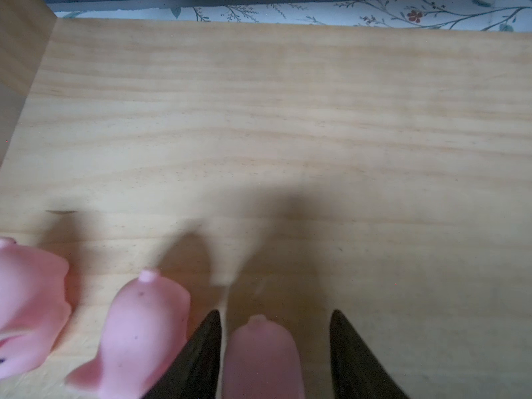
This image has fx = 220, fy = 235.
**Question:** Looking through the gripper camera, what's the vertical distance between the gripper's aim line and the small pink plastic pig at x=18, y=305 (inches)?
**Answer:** up by 0.6

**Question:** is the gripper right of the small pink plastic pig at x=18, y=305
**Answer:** Yes

